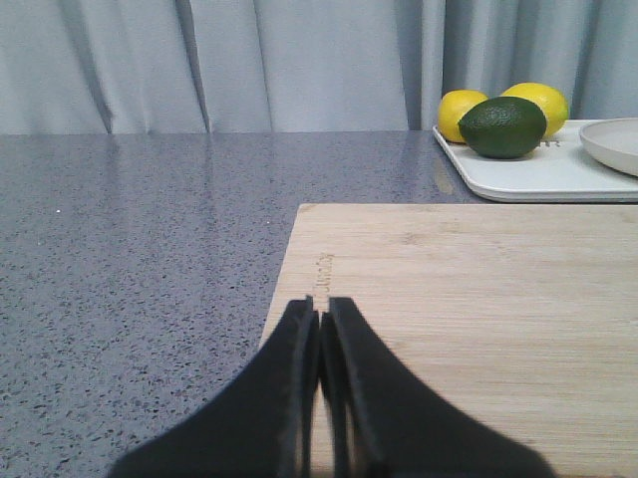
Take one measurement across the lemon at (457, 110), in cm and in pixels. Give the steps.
Real span ≈ 6.1 cm
Opposite edges: (444, 137), (469, 89)
Span in pixels = √((469 - 444)² + (137 - 89)²) = 54 px
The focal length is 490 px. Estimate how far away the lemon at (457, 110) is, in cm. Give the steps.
Distance from the camera = focal length · real span / span in pixels = 490 · 6.1 / 54 = 55.4 cm
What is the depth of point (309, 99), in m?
0.66
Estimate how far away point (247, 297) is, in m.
0.29
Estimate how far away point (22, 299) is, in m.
0.29
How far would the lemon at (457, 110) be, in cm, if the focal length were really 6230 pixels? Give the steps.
Distance from the camera = focal length · real span / span in pixels = 6230 · 6.1 / 54 = 703.8 cm
